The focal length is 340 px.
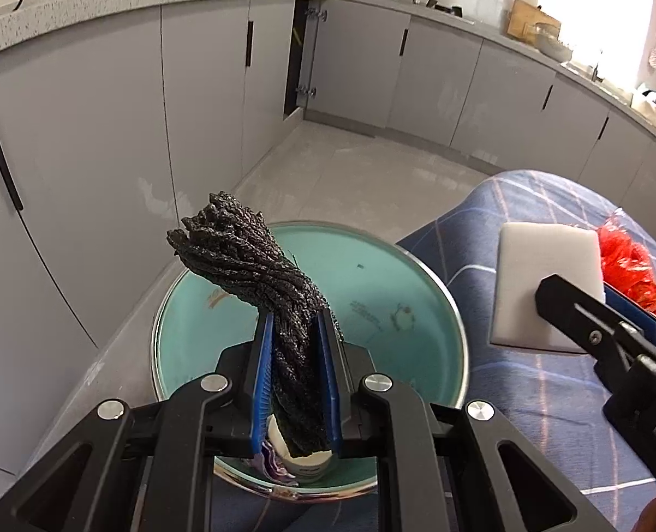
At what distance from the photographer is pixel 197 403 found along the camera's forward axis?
7.0cm

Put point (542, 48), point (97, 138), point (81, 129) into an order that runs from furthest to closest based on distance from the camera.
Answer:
point (542, 48)
point (97, 138)
point (81, 129)

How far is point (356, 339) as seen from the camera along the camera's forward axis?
1.181 feet

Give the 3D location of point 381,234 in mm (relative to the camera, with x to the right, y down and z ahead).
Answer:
(203, -119, 1267)

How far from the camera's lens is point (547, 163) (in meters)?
1.588

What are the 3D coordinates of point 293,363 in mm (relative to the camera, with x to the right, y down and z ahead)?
(-11, 33, 112)

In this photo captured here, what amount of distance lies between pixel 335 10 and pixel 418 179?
0.960m

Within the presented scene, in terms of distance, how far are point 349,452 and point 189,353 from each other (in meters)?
0.214

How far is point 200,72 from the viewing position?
673 millimetres

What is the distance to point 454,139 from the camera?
1.685 meters

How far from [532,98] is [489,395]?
5.886 feet

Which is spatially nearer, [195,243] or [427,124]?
[195,243]

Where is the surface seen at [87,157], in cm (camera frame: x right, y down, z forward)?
(-40.8, -18.0, 44.5)

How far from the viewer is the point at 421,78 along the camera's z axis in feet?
4.890

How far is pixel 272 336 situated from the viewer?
0.359 ft

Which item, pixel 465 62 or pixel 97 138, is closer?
pixel 97 138

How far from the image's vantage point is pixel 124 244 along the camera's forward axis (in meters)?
0.642

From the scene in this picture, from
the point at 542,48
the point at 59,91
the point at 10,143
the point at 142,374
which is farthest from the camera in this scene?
the point at 542,48

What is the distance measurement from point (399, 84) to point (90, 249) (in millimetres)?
1604

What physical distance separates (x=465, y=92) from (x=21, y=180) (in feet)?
5.965

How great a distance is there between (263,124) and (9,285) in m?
1.083

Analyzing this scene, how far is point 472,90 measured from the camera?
145.5 cm

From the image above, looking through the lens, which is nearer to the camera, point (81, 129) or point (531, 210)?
point (531, 210)
